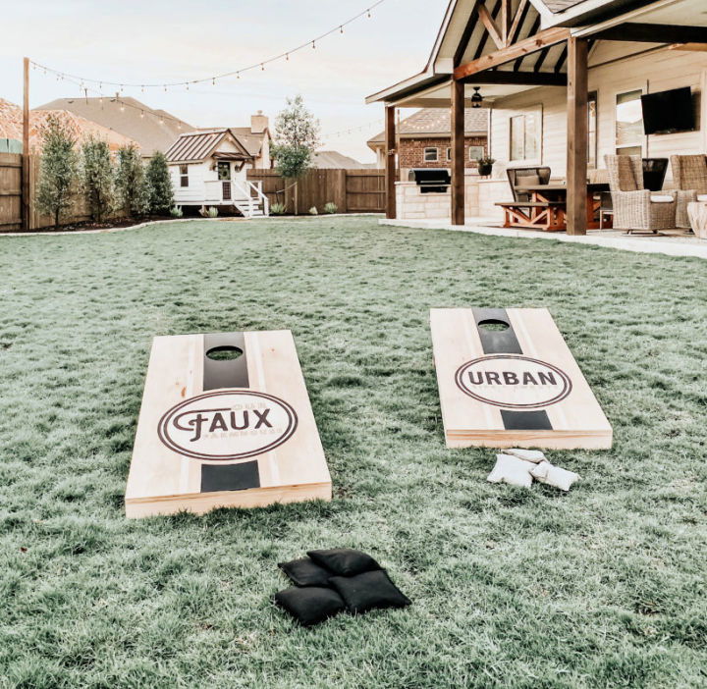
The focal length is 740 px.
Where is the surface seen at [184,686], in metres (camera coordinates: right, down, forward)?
(-0.37, 0.75, 1.61)

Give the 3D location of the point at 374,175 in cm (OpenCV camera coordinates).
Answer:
(74, -595, 2598)

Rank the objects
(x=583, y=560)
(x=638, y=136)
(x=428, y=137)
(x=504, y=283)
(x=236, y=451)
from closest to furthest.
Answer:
(x=583, y=560), (x=236, y=451), (x=504, y=283), (x=638, y=136), (x=428, y=137)

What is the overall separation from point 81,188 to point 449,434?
51.9 feet

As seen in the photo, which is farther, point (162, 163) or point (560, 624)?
point (162, 163)

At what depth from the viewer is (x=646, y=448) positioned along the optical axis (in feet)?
10.1

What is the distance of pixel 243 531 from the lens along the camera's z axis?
237cm

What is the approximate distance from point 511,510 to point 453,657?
2.85 ft

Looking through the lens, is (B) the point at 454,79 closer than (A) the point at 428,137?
Yes

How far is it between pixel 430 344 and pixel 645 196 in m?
5.66

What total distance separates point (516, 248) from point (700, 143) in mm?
4429

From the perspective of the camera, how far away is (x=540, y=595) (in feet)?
6.51

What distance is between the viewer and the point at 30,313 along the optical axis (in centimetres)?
574

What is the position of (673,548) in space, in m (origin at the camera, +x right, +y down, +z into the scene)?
(0.97, 0.62, 2.24)

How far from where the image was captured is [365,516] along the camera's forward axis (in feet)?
8.20

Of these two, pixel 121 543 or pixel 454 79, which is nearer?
pixel 121 543

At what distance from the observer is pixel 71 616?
1.87m

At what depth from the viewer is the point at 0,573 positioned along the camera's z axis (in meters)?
2.09

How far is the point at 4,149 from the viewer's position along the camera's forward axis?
59.9 ft

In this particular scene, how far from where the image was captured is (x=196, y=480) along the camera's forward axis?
2.52 m

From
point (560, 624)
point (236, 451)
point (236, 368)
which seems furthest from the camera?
point (236, 368)

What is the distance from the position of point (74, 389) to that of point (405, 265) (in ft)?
14.4

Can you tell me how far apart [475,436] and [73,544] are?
1591 millimetres
